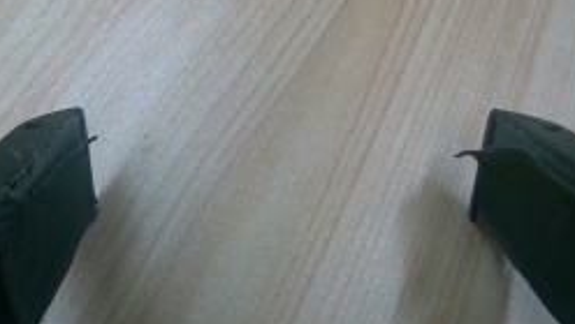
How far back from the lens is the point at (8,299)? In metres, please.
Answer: 0.063 meters.
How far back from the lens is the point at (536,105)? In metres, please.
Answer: 0.118 meters.
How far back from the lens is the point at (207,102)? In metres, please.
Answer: 0.111 meters.
